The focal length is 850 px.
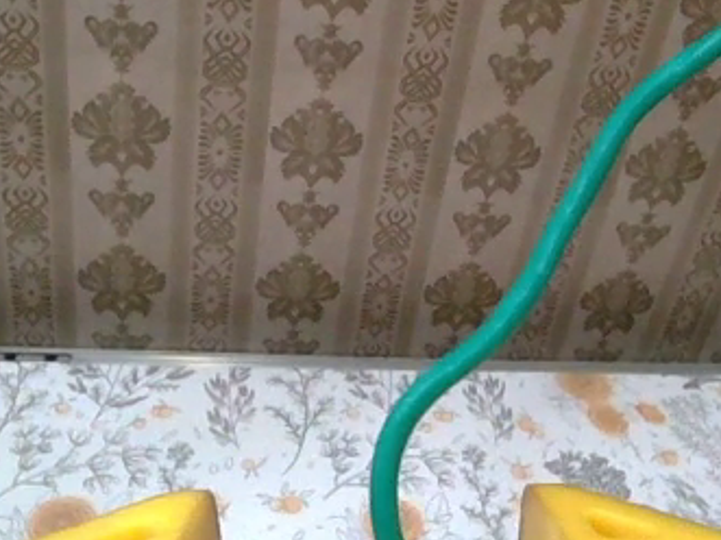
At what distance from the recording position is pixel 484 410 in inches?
25.59

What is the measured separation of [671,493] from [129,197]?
1.468 feet

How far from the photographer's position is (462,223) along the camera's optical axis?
690 millimetres

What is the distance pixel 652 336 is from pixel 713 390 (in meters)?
0.093

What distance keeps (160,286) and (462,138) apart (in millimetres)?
270

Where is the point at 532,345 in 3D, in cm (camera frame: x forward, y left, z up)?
(77.7, -15.6, -6.7)

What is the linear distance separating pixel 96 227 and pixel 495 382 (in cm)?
33.2

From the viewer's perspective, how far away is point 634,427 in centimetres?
65.7

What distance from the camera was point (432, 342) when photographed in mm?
762

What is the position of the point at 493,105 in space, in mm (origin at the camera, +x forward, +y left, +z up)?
(629, -99, 123)

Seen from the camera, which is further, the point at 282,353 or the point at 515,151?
the point at 282,353

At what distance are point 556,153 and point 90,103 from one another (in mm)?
351

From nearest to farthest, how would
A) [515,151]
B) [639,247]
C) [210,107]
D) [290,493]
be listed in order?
[290,493] → [210,107] → [515,151] → [639,247]

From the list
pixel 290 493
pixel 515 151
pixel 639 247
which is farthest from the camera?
pixel 639 247

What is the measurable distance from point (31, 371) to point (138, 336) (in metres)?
0.115

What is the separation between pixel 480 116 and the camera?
2.078 feet

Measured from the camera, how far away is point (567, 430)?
644 mm

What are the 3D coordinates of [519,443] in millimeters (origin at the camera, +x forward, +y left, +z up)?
(627, -115, -125)

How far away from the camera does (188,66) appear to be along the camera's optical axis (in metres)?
0.583

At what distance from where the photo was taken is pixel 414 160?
2.131ft

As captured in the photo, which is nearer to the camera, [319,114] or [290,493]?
[290,493]

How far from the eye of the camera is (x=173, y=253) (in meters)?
0.675

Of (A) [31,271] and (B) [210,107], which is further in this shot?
(A) [31,271]
